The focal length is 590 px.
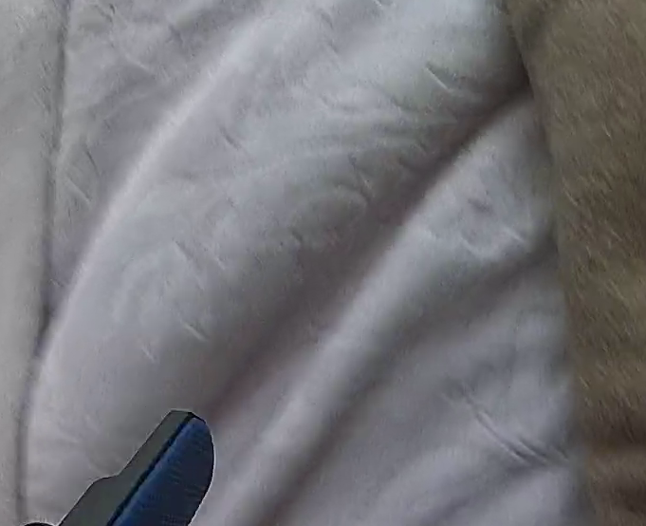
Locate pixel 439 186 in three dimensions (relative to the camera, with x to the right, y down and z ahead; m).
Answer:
(0.034, -0.022, 0.168)

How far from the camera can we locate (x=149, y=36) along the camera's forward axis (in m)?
0.191

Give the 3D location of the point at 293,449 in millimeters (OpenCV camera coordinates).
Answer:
(-9, 51, 155)

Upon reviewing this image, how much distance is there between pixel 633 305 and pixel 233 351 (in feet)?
0.357

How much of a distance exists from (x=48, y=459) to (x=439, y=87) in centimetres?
16.6

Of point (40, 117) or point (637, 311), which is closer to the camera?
point (637, 311)

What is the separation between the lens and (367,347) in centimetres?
15.9

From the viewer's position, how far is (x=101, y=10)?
0.641ft

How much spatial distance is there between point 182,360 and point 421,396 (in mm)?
68

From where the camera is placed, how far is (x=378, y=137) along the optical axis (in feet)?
0.565

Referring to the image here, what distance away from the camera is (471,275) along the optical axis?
161mm

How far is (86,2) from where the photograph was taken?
0.196 m

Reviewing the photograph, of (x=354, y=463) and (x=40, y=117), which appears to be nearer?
(x=354, y=463)

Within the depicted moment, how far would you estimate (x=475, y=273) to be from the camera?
0.161 metres

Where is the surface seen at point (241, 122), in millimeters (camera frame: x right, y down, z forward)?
(-26, -43, 178)

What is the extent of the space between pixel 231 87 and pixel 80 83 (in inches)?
2.34

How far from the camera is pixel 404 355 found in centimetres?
15.8

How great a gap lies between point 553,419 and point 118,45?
0.618ft

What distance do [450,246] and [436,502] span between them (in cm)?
7.2

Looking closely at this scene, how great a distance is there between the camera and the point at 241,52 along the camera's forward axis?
0.604 feet
